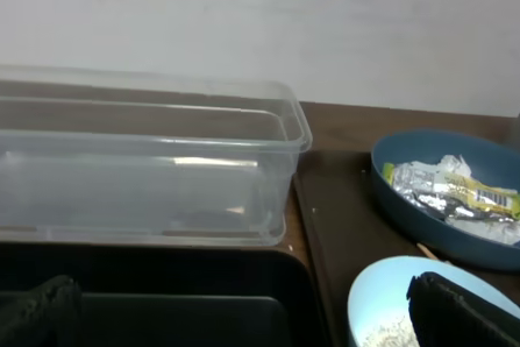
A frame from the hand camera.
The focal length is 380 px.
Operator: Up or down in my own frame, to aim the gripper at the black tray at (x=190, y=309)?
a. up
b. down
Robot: b
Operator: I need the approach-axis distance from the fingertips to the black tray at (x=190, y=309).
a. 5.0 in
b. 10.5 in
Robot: a
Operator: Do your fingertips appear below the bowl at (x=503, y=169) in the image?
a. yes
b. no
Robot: a
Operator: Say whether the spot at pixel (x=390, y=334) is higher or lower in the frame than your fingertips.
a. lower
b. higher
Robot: a
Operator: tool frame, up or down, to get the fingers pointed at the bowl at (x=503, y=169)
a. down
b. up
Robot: a
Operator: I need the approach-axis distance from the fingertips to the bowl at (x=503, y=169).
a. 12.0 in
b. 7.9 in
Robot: a
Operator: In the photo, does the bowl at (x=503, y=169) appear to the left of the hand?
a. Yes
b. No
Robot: b
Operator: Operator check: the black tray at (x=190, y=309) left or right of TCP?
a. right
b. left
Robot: b
